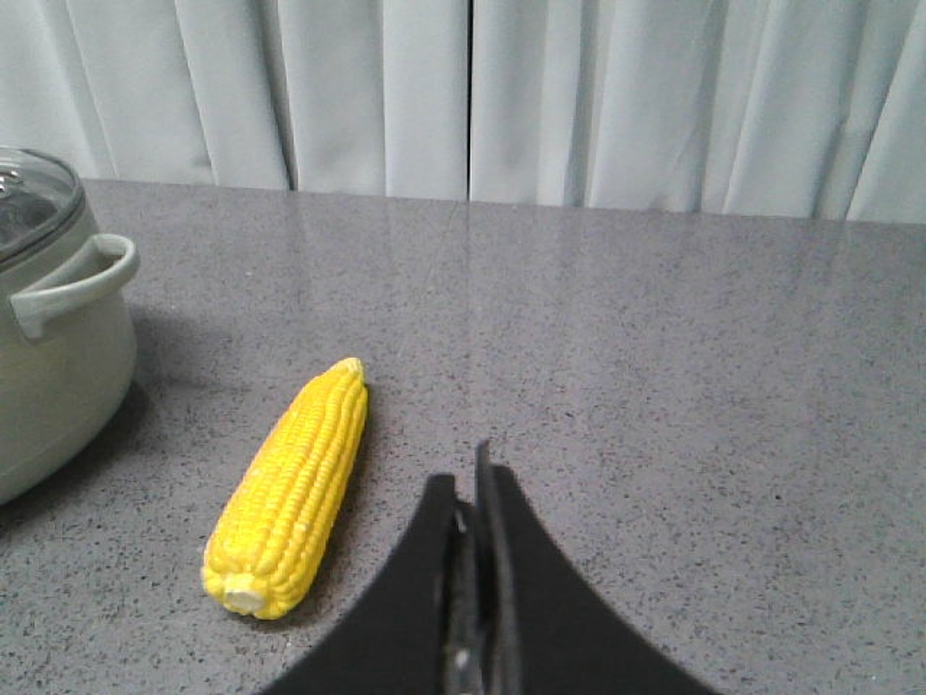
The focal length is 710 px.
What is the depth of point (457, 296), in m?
0.595
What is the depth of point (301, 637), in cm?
32.2
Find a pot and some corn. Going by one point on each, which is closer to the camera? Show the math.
Pot: at (65, 326), depth ≈ 36.7 cm
Corn: at (265, 549), depth ≈ 31.0 cm
Compare the depths: 31.0 < 36.7
Closer: corn
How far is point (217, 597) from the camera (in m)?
0.316
